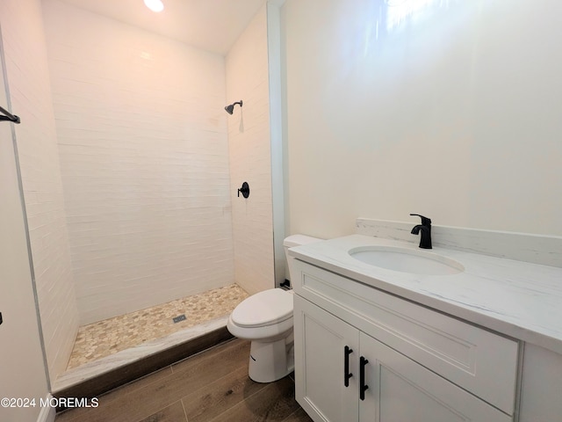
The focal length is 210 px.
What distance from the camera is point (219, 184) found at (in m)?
2.36

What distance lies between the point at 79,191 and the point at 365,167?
2.18 m

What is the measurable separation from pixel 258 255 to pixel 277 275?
0.99 ft

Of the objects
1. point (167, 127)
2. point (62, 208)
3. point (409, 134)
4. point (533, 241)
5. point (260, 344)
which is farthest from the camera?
point (167, 127)

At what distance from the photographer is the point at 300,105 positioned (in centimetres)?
158

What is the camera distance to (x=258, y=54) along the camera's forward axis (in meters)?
1.76

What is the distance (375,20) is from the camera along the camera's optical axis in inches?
43.4

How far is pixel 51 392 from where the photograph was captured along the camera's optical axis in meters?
1.12

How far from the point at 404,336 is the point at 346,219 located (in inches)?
31.3

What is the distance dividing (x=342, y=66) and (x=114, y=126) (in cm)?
187

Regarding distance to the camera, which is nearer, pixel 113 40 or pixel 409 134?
pixel 409 134

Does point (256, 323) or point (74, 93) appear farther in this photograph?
point (74, 93)

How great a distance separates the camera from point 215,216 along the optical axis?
236 centimetres

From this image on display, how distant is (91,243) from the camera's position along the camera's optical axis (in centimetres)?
177

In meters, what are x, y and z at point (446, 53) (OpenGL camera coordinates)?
(0.69, 0.66, -0.88)

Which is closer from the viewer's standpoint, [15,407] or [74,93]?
[15,407]

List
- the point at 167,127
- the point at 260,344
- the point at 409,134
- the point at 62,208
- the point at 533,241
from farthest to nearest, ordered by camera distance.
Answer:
the point at 167,127, the point at 62,208, the point at 260,344, the point at 409,134, the point at 533,241

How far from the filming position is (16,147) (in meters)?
1.03

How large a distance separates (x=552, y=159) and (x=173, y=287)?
8.61 feet

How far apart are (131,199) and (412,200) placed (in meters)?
2.18

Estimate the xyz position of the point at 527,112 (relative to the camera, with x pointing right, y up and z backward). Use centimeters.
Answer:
(85, 34, -72)

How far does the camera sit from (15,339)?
0.86 meters

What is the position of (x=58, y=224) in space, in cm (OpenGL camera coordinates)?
(-159, -10, -151)
